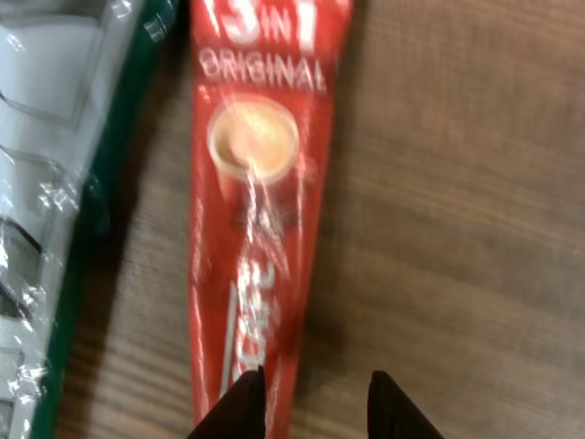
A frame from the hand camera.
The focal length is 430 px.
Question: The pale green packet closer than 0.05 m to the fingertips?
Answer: No.

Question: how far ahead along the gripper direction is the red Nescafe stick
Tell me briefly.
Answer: Still 0.021 m.

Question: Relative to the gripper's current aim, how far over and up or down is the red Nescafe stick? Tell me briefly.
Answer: 0.009 m to the left and 0.071 m up, roughly.

